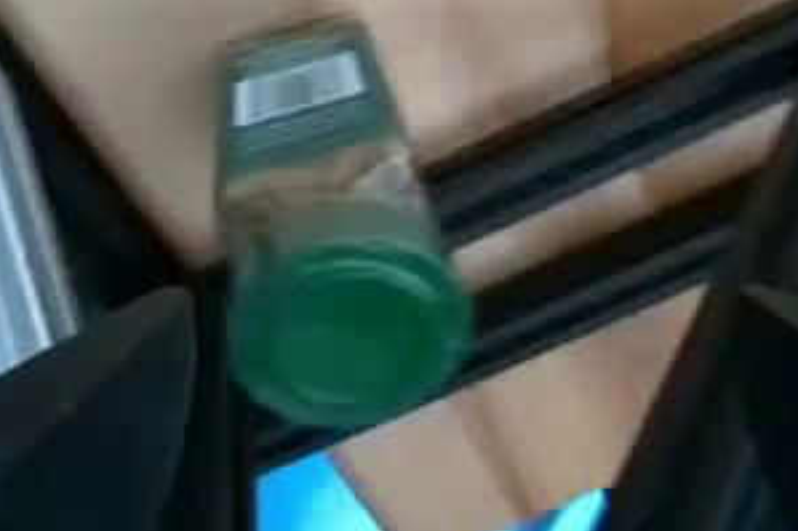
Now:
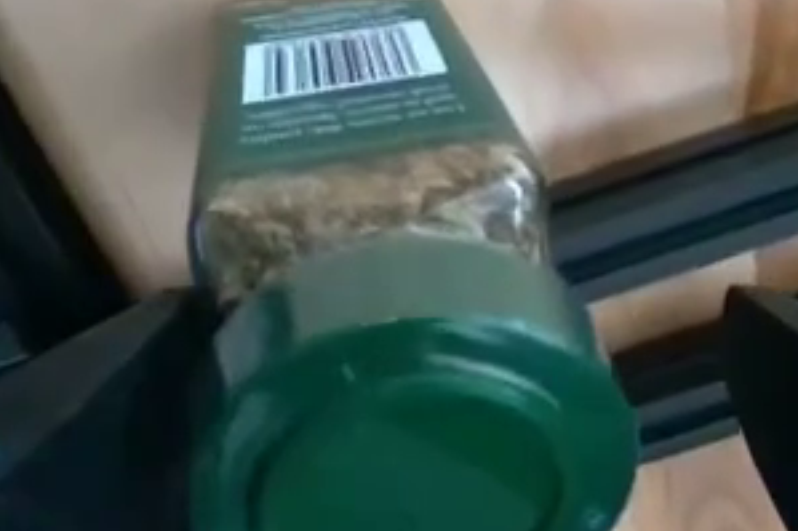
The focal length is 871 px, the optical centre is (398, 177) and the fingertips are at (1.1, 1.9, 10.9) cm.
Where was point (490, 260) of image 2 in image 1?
[379, 209]
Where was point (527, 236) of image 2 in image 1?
[411, 190]
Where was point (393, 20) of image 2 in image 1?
[331, 53]
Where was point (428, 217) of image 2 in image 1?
[348, 187]
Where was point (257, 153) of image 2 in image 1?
[246, 160]
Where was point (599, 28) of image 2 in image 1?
[489, 29]
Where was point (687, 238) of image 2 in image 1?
[578, 169]
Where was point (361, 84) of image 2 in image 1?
[310, 104]
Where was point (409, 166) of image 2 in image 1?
[336, 158]
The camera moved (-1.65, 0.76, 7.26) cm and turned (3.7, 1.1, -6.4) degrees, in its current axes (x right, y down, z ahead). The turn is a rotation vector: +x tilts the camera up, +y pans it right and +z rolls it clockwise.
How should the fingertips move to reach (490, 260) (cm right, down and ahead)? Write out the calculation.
In image 1: (379, 209)
Lens distortion: small
With the camera's turn undone = (379, 209) rotated by (-3.7, -1.1, 6.4) degrees = (356, 262)
Shift in x = 356 − 490 = -134 px
Pixels from centre = 356 − 398 = -42 px
Depth = (focal length × move right − pixels from centre × move ahead) / shift = (871 × (-1.65) − (-42) × 7.26) / (-134) = (-1437.15 − (-304.92)) / (-134) = -1132.23 / (-134) = 8.4 cm
Right of the camera = (x − centre x) × depth / focal length = (490 − 398) × 8.4 / 871 = 0.9 cm
Down from the camera = (y − centre y) × depth / focal length = (260 − 177) × 8.4 / 871 = 0.8 cm
Offset = (right, down, depth) − fingertips = (0.9, 0.8, 8.4) − (1.1, 1.9, 10.9) = (-0.2, -1.1, -2.5) cm
Between the fingers? no
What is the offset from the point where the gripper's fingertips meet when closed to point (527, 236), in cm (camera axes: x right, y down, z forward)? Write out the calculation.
In image 1: (411, 190)
Lens distortion: small
With the camera's turn undone = (411, 190) rotated by (-3.7, -1.1, 6.4) degrees = (390, 247)
Shift in x = 390 − 527 = -137 px
Pixels from centre = 390 − 398 = -8 px
Depth = (focal length × move right − pixels from centre × move ahead) / shift = (871 × (-1.65) − (-8) × 7.26) / (-137) = (-1437.15 − (-58.08)) / (-137) = -1379.07 / (-137) = 10.1 cm
Right of the camera = (x − centre x) × depth / focal length = (527 − 398) × 10.1 / 871 = 1.5 cm
Down from the camera = (y − centre y) × depth / focal length = (236 − 177) × 10.1 / 871 = 0.7 cm
Offset = (right, down, depth) − fingertips = (1.5, 0.7, 10.1) − (1.1, 1.9, 10.9) = (0.4, -1.2, -0.8) cm
Between the fingers? maybe
